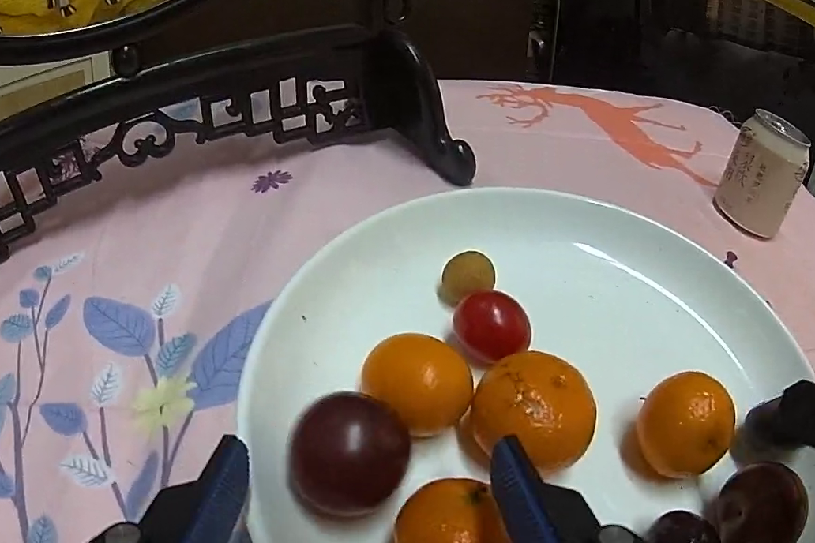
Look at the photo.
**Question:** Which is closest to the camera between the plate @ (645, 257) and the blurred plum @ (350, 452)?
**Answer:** Should be the blurred plum.

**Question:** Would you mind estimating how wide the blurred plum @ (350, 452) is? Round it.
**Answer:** Looks like 4 cm.

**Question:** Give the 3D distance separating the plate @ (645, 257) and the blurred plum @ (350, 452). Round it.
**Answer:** Close to 19 cm.

